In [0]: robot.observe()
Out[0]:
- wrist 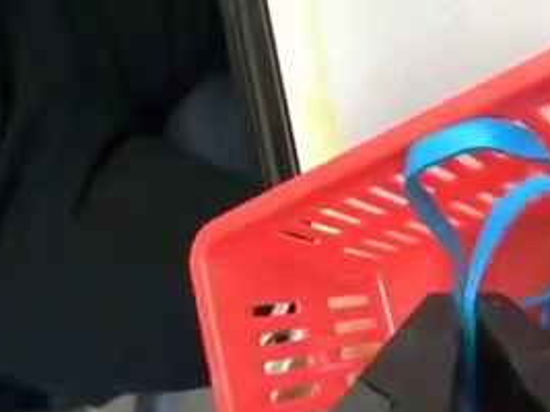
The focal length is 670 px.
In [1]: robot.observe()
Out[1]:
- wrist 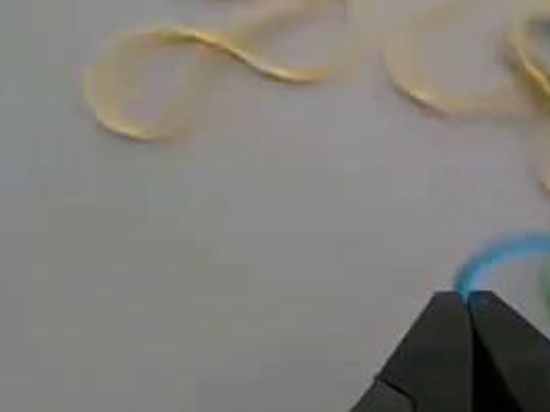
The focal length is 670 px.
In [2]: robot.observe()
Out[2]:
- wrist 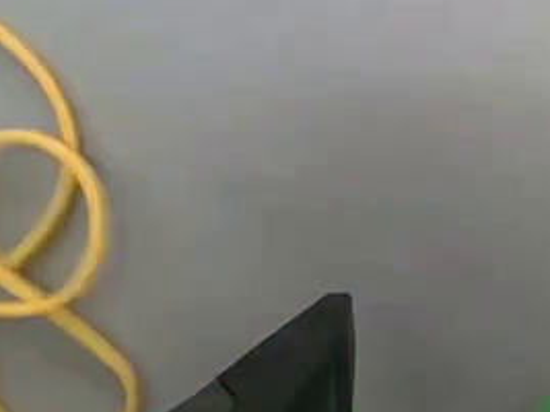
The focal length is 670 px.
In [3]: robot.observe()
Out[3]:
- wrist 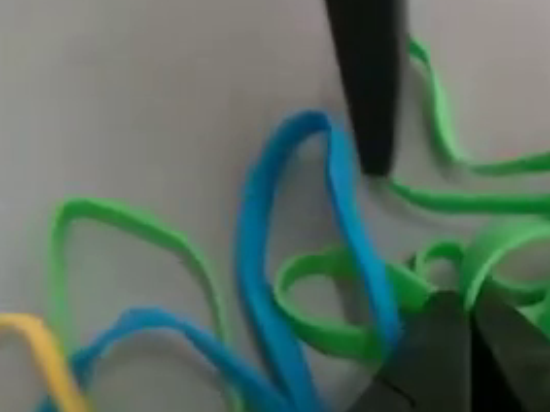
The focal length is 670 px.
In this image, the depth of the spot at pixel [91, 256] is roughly 0.132 m.
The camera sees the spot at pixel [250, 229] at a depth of 0.129 m.
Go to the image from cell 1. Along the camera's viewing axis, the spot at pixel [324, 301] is 0.195 m out.
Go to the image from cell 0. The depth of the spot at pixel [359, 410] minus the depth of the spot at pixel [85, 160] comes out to -0.502 m.
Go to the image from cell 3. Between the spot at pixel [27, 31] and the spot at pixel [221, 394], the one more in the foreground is the spot at pixel [221, 394].
